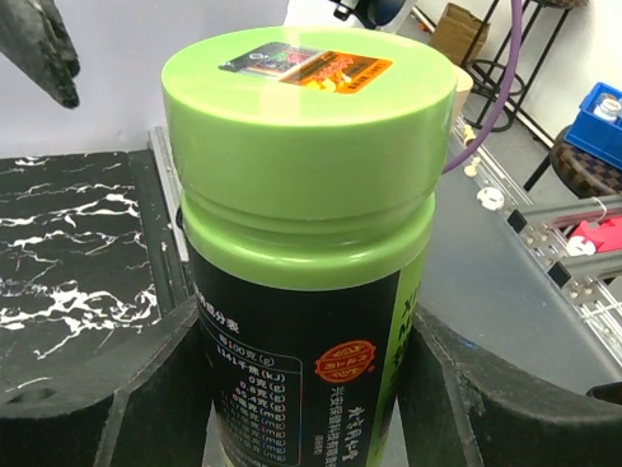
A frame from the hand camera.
### Say whether point (193,354) sits closer to the lens than point (346,327) does.
No

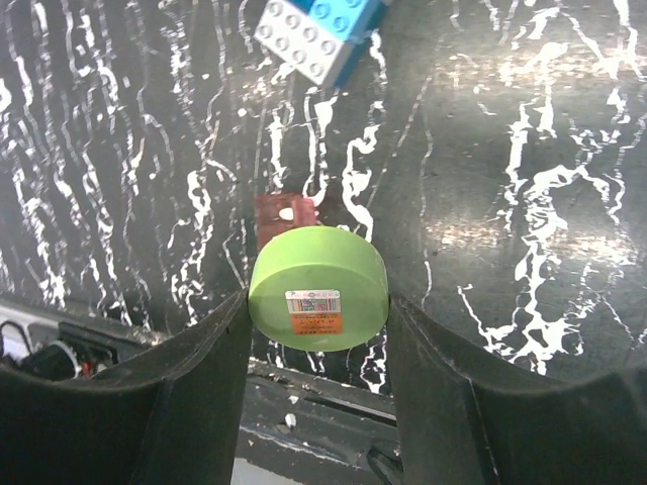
### Say whether point (62,298) sits closer to the lens than point (622,330) does.
No

